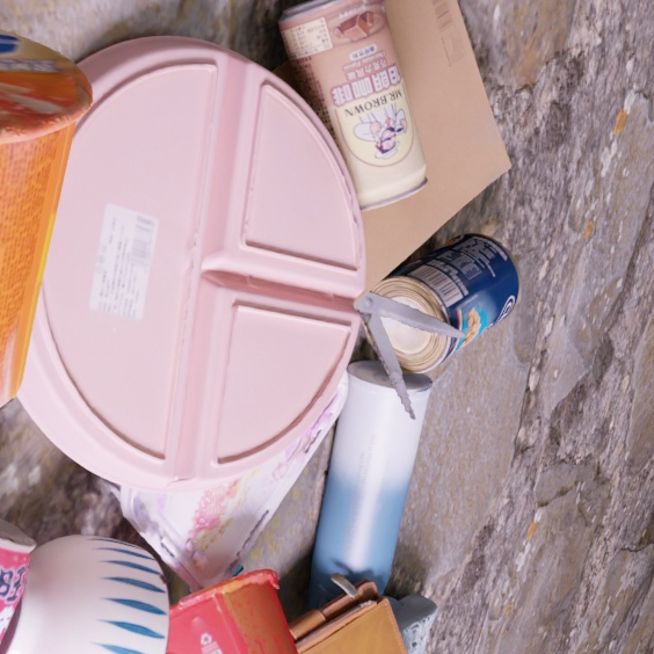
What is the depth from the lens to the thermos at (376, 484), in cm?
81.8
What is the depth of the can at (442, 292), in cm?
79.5
